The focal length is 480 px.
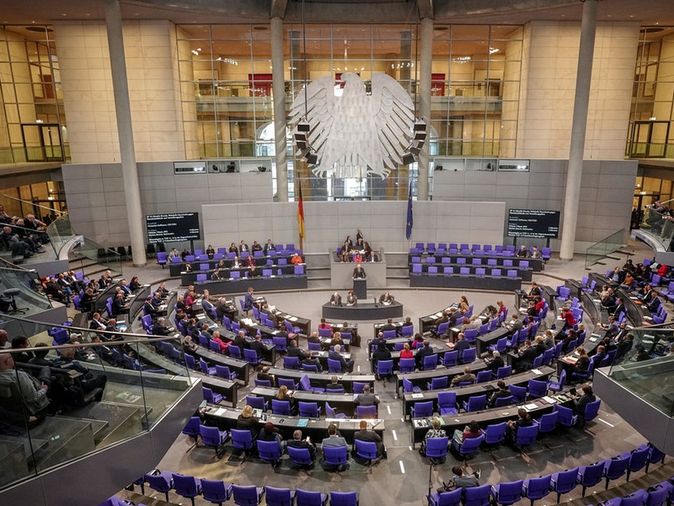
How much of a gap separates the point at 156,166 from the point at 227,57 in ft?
26.5

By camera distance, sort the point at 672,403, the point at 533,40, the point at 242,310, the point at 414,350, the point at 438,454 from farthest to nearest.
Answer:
the point at 533,40, the point at 242,310, the point at 414,350, the point at 438,454, the point at 672,403

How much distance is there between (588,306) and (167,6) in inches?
809

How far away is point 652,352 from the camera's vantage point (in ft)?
21.6

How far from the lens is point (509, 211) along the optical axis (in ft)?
75.5

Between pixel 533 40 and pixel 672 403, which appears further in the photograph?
pixel 533 40

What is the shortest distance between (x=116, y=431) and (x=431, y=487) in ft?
17.9

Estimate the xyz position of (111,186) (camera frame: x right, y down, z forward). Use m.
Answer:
(-10.60, -3.12, 23.06)

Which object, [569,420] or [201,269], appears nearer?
[569,420]

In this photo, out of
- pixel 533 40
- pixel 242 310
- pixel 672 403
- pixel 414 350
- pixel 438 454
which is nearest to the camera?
pixel 672 403

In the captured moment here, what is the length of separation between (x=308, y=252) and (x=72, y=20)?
1505 centimetres

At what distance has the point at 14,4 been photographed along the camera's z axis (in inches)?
782

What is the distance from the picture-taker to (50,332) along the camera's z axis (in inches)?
335

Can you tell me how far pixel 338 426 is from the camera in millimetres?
9188

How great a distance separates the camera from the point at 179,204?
77.1ft

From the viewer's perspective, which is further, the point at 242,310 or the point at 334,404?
the point at 242,310

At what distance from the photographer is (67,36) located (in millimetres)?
22600

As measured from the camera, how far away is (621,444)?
9.33m

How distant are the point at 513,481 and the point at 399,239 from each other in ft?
49.1

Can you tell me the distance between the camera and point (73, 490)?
16.6 feet

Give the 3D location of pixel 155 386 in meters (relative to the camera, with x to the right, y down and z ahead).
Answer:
(-2.38, 1.75, 6.39)

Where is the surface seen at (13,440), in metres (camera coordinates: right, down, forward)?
(-3.01, 1.75, 4.61)

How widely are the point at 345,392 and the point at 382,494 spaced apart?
294cm
